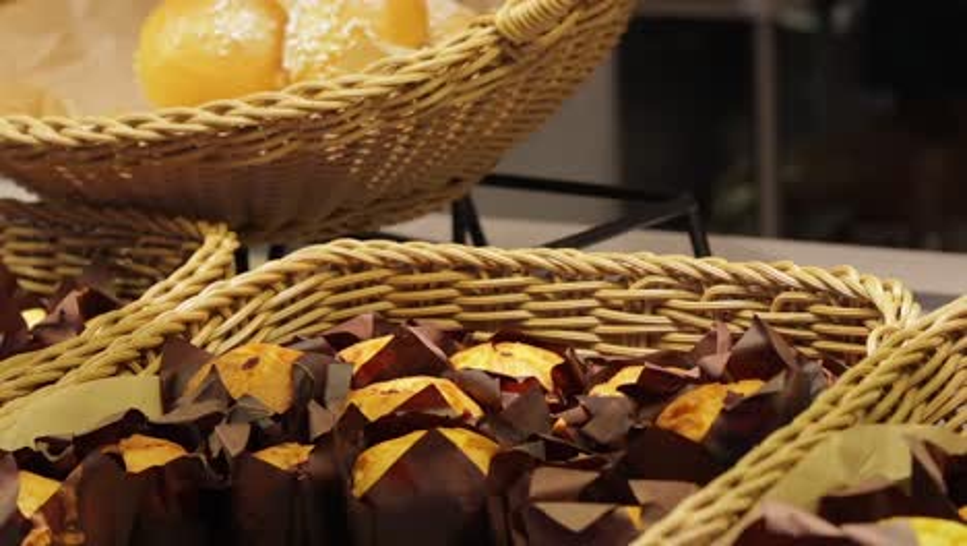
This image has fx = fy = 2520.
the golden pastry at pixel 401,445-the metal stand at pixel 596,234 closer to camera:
the golden pastry
